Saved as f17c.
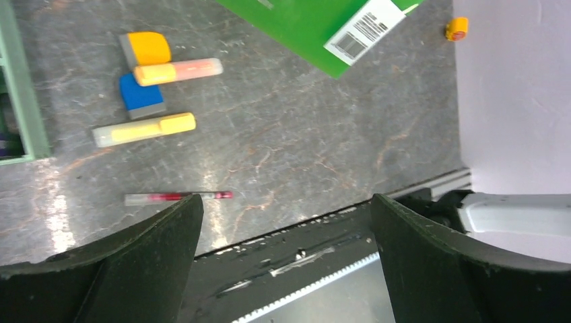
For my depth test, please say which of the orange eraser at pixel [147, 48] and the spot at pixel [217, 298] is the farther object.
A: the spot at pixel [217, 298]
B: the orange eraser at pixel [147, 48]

A: the spot at pixel [217, 298]

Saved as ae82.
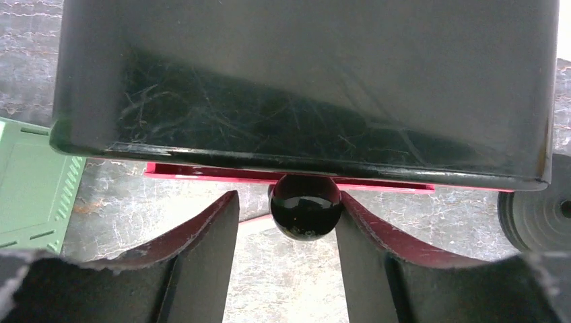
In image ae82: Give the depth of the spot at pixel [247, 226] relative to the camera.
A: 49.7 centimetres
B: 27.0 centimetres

B: 27.0 centimetres

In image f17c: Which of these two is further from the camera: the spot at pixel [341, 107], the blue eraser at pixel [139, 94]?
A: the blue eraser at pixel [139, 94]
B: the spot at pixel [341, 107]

B: the spot at pixel [341, 107]

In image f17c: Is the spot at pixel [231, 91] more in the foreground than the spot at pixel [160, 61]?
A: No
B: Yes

A: No

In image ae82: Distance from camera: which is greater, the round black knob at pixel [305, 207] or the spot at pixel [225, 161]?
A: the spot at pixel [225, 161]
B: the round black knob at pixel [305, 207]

B: the round black knob at pixel [305, 207]

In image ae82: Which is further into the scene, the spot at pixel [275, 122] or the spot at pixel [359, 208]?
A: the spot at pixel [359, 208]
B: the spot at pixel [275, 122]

A: the spot at pixel [359, 208]

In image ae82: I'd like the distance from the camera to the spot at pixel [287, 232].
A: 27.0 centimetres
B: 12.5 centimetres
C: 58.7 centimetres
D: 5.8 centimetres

B: 12.5 centimetres

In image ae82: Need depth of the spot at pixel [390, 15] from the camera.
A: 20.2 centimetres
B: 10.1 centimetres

B: 10.1 centimetres

